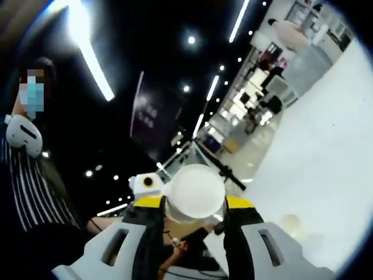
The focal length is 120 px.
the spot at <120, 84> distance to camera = 211 cm
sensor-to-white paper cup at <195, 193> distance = 9 cm
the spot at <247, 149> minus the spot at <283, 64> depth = 244 cm
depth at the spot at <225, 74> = 468 cm
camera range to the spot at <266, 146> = 298 cm
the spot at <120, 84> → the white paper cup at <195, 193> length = 285 cm
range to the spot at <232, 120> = 563 cm
